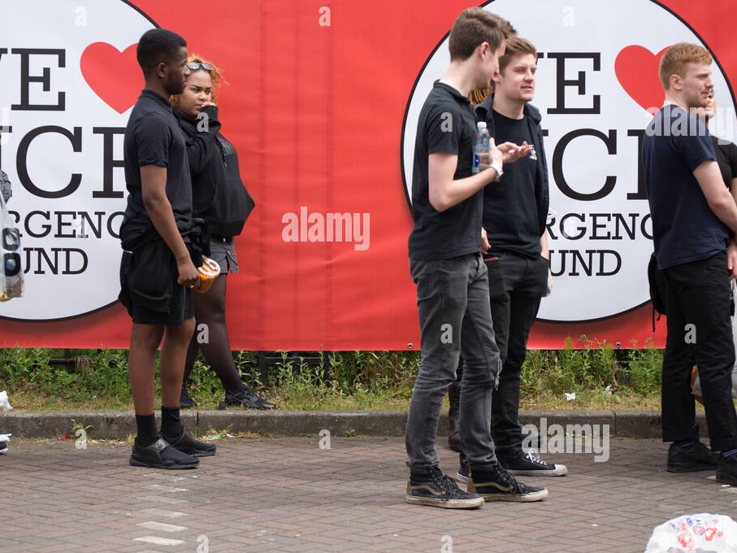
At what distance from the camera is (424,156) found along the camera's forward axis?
19.9ft

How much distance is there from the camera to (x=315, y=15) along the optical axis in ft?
27.2

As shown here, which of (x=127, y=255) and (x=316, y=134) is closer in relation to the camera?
(x=127, y=255)

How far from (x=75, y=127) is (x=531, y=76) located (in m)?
3.15

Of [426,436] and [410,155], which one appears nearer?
[426,436]

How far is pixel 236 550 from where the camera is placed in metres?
5.35

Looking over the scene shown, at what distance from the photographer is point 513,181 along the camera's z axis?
6665 mm

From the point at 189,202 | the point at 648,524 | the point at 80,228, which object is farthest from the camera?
the point at 80,228

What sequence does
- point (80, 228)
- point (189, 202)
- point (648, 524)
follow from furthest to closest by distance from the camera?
point (80, 228) > point (189, 202) > point (648, 524)

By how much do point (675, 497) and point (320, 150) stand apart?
3206 mm

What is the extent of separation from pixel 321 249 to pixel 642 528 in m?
3.21

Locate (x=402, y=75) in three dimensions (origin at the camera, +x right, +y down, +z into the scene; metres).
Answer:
(0.22, -1.28, 8.35)

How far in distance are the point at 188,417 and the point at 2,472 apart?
136cm

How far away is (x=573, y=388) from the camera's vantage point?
339 inches

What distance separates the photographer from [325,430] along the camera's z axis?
7929 millimetres

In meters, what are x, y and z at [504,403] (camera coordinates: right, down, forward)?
(0.71, 0.67, 6.93)

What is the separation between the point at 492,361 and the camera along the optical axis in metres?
6.31

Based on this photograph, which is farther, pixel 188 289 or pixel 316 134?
pixel 316 134

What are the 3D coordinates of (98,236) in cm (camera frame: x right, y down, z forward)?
(-172, -26, 833)

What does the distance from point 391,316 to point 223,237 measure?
123 cm

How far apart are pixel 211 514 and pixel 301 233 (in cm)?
274

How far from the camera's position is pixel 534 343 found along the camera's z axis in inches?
337

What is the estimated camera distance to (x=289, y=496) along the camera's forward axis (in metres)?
6.41
